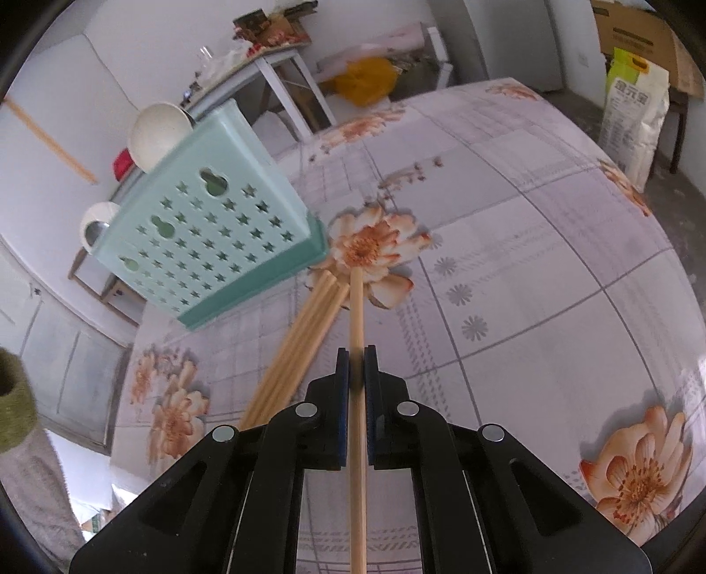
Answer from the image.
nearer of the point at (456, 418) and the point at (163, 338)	point at (456, 418)
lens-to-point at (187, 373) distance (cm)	22
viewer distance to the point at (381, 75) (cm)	123
